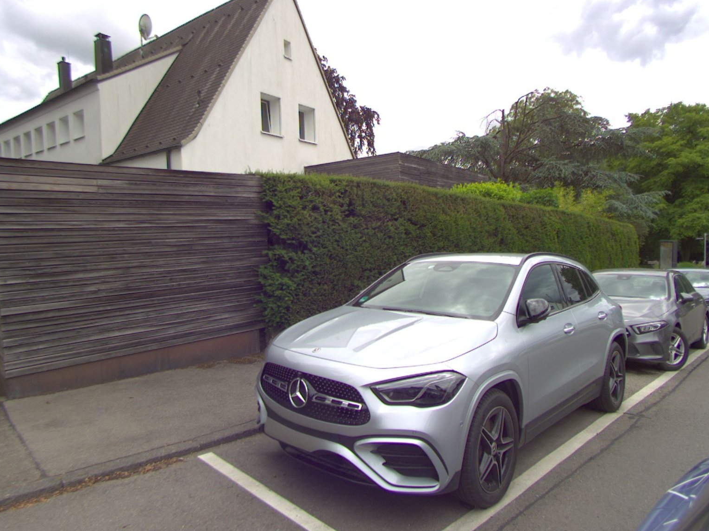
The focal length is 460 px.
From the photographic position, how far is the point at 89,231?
15.4 feet

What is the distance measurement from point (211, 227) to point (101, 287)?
59.4 inches

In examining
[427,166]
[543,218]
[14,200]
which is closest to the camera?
[14,200]

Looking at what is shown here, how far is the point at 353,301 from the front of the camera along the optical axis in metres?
4.36

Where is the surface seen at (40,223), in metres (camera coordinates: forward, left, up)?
(4.35, 3.14, 0.41)

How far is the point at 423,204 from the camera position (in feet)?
26.9

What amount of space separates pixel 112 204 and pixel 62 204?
50 centimetres

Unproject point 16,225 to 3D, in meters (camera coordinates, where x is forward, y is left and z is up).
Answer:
(4.21, 3.29, 0.37)

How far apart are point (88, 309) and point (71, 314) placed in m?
0.18

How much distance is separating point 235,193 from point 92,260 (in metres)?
1.97

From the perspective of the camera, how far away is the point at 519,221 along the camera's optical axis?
35.8 feet

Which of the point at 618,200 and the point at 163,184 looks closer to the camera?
the point at 163,184

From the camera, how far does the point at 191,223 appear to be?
549 cm

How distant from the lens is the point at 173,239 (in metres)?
5.39

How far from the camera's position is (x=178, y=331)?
5434 millimetres

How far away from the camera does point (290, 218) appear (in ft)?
20.3

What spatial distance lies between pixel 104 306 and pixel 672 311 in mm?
7465

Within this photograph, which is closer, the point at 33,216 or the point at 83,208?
the point at 33,216

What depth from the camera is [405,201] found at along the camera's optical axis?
26.4 feet

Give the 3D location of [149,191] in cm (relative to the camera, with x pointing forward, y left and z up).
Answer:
(514, 238, 82)

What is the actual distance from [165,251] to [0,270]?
1.65 metres

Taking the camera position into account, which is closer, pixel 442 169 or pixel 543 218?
pixel 543 218

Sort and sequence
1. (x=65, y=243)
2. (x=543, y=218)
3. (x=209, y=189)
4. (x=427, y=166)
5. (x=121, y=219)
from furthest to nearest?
(x=427, y=166), (x=543, y=218), (x=209, y=189), (x=121, y=219), (x=65, y=243)
